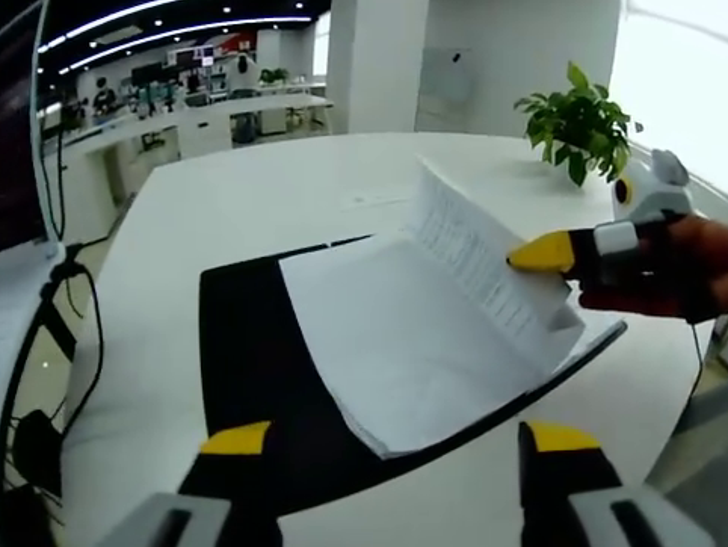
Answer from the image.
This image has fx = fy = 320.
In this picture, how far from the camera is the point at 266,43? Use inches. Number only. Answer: 227.5
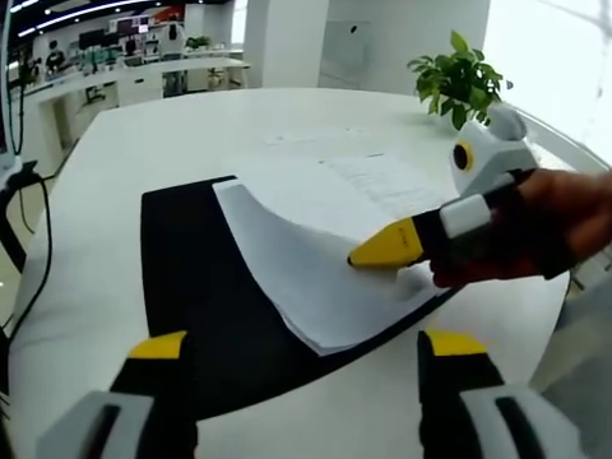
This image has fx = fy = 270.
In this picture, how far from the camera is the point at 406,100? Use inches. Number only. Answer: 50.6
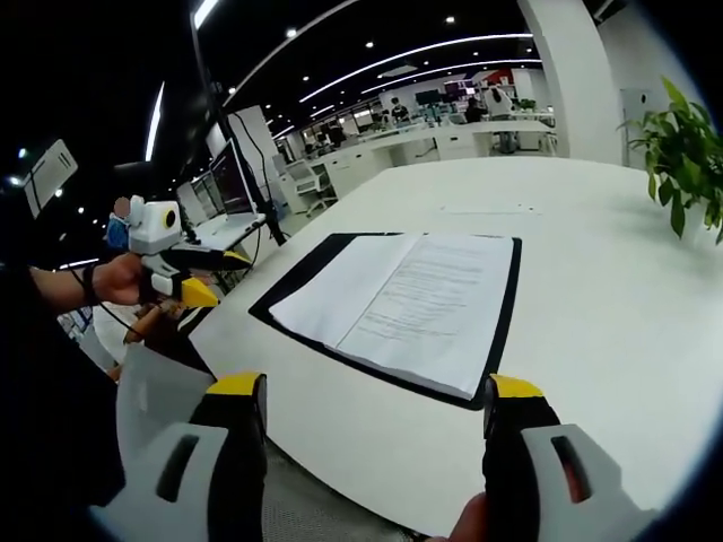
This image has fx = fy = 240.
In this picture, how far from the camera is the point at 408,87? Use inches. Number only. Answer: 188.9
